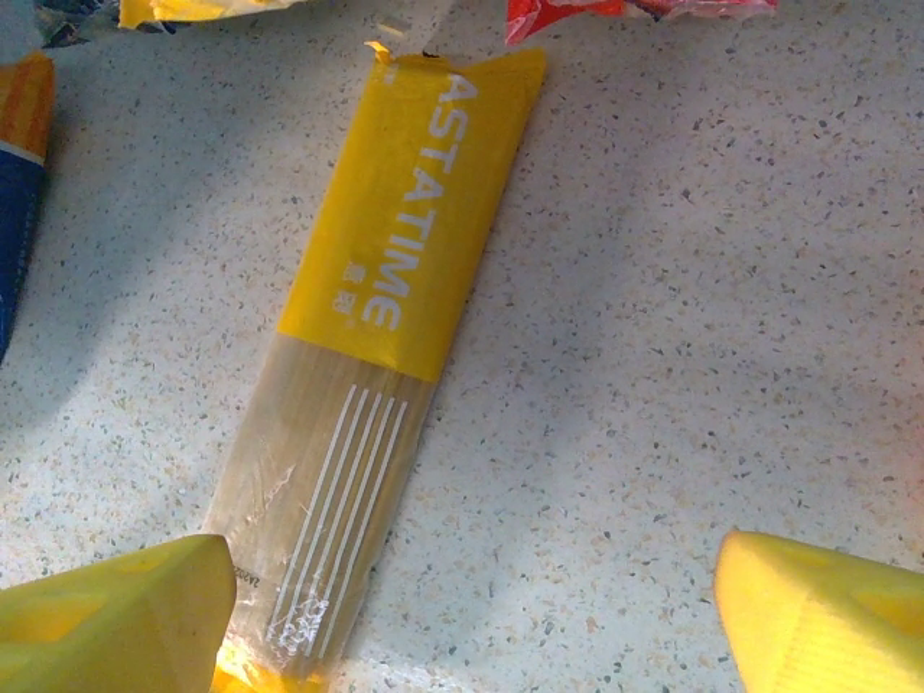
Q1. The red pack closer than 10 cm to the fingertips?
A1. No

